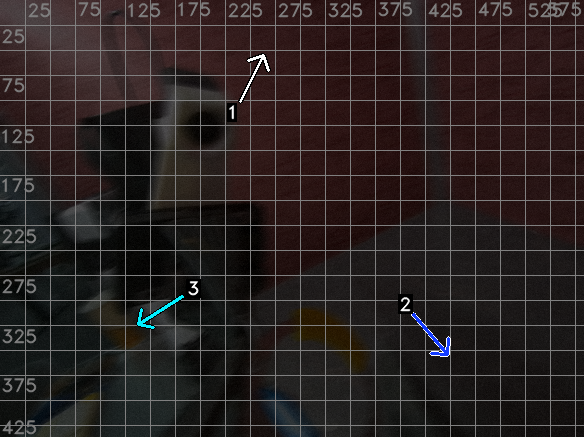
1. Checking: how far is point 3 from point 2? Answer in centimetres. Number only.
77.0
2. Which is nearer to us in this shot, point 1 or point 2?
point 2
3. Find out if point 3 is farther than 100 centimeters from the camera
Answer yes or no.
no
